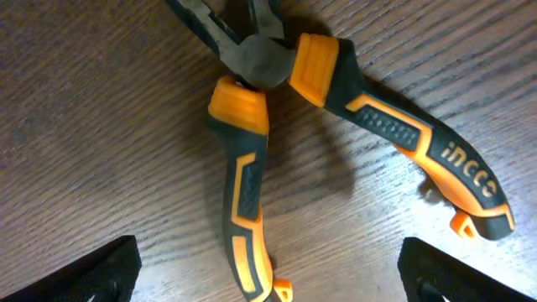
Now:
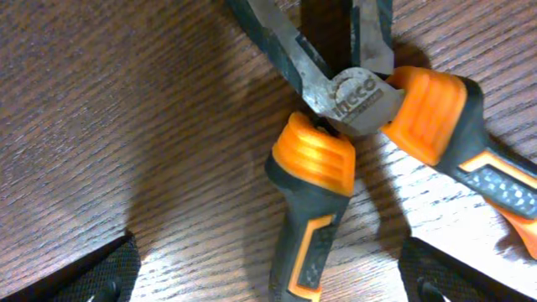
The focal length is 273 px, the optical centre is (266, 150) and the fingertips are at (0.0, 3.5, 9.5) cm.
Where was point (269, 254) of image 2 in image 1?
[222, 199]
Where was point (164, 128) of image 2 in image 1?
[130, 97]
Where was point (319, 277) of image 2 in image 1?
[256, 209]
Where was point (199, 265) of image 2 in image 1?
[170, 216]
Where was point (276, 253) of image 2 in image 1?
[224, 194]
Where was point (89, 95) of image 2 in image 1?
[72, 72]
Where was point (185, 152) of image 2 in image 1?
[148, 116]
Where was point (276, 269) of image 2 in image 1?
[225, 208]
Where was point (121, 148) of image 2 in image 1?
[100, 114]
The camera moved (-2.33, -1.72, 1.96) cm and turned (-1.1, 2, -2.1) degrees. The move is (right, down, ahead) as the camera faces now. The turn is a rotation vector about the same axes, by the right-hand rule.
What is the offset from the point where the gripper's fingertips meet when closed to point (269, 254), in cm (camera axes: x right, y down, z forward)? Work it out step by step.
In image 1: (222, 199)
Lens distortion: small
With the camera's turn undone = (222, 199) rotated by (1.1, -2, 2.1) degrees = (211, 192)
Parallax in y = 192 - 254 = -62 px
Pixels from centre = 192 - 150 = 42 px
Depth = (focal length * move down - pixels from centre * move ahead) / parallax = (273 * (-1.72) - 42 * 1.96) / (-62) = (-469.56 - 82.32) / (-62) = -551.88 / (-62) = 8.9 cm
Right of the camera = (x - centre x) * depth / focal length = (269 - 266) * 8.9 / 273 = 0.1 cm
Down from the camera = (y - centre y) * depth / focal length = (254 - 150) * 8.9 / 273 = 3.4 cm
Offset = (right, down, depth) - fingertips = (0.1, 3.4, 8.9) - (0.0, 3.5, 9.5) = (0.1, -0.1, -0.6) cm
Is that point where the fingertips would close? yes
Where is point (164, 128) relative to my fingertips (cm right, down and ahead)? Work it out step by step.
In image 1: (130, 97)
Lens distortion: small
With the camera's turn undone = (130, 97) rotated by (1.1, -2, 2.1) degrees = (119, 85)
Parallax in x = 119 - 164 = -45 px
Pixels from centre = 119 - 266 = -147 px
Depth = (focal length * move right - pixels from centre * move ahead) / parallax = (273 * (-2.33) - (-147) * 1.96) / (-45) = (-636.09 - (-288.12)) / (-45) = -347.97 / (-45) = 7.7 cm
Right of the camera = (x - centre x) * depth / focal length = (164 - 266) * 7.7 / 273 = -2.9 cm
Down from the camera = (y - centre y) * depth / focal length = (128 - 150) * 7.7 / 273 = -0.6 cm
Offset = (right, down, depth) - fingertips = (-2.9, -0.6, 7.7) - (0.0, 3.5, 9.5) = (-2.9, -4.1, -1.8) cm
Is that point where the fingertips would close? no
